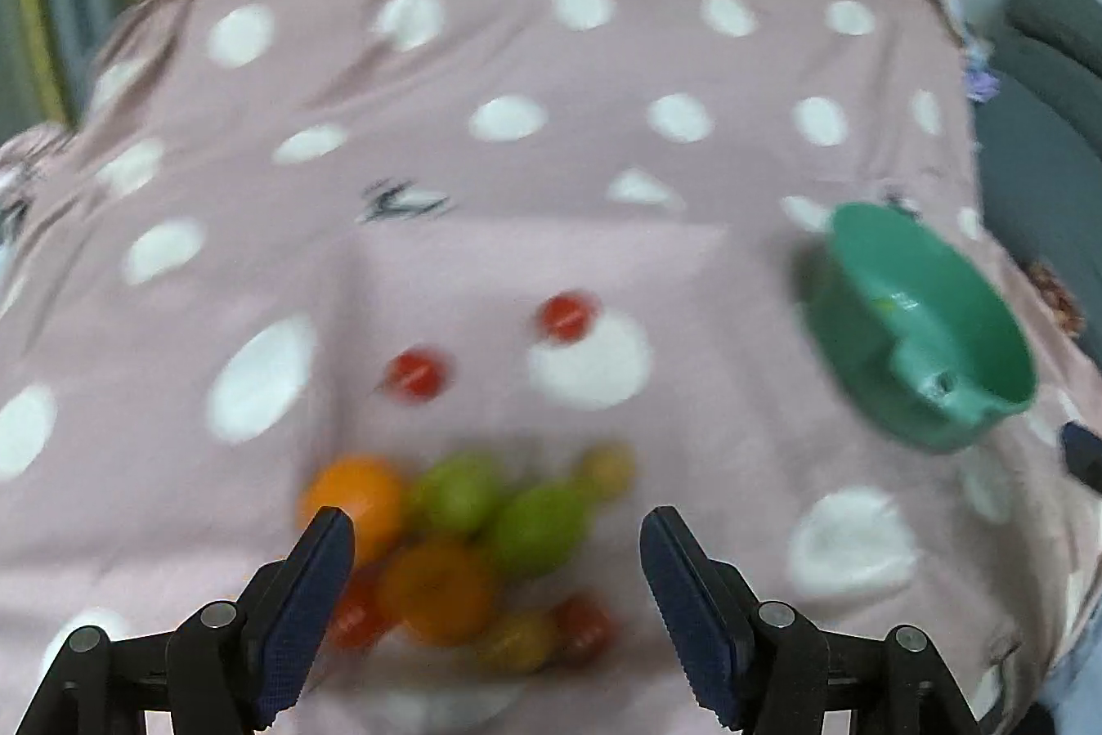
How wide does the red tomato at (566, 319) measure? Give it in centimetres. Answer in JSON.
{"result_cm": 3.0}
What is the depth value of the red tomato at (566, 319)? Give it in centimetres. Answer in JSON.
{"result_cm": 28.1}
